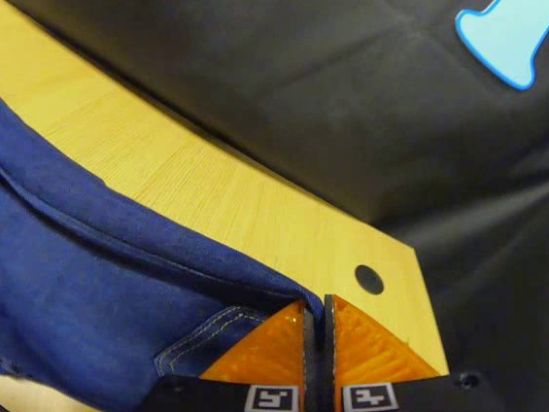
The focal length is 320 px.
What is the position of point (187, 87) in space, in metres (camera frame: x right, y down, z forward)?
(-0.126, -0.177, 0.386)

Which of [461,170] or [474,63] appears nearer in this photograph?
[474,63]

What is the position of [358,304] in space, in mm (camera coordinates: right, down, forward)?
(101, 147, 370)

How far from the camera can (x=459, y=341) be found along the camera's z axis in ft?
1.989

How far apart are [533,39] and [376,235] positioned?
464 millimetres

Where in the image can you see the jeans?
(17,242)

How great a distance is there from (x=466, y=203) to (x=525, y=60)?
31.4 cm

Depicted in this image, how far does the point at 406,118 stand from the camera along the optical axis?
0.377 m

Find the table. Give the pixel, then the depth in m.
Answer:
[184, 179], 0.375 m

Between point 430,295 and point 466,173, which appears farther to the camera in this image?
point 430,295

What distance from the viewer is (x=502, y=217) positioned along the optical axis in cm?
52.0

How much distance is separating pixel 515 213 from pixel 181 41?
0.709 metres

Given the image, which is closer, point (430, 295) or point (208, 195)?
point (208, 195)

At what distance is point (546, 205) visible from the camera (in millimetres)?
497

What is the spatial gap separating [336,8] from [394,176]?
294 mm

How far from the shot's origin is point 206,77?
0.370 metres

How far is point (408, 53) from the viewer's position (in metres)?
0.314

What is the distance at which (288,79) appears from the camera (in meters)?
0.359

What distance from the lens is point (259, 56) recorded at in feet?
1.121
